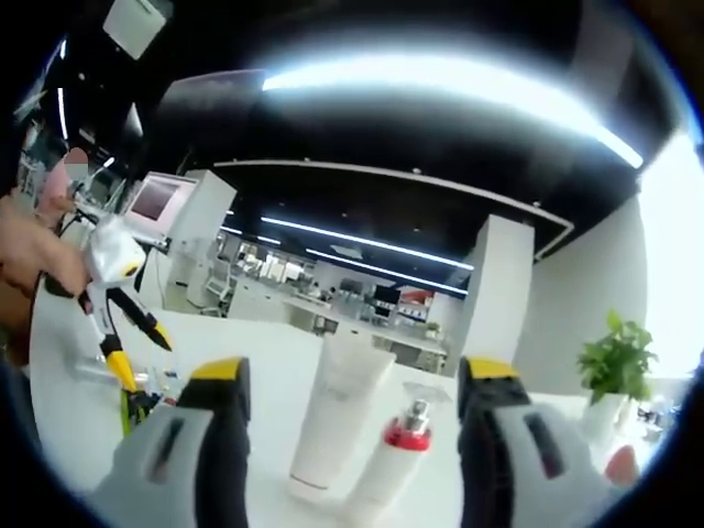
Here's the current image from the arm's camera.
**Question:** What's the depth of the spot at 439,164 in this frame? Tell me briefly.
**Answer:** Somewhere near 2.33 m.

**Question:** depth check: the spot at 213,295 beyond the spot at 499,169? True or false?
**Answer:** True.

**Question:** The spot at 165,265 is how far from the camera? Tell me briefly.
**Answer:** Roughly 1.65 m.

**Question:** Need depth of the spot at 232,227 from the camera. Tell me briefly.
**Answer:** I'd estimate 4.66 m.

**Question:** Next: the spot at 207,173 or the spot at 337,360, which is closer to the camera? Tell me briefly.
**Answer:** That would be the spot at 337,360.

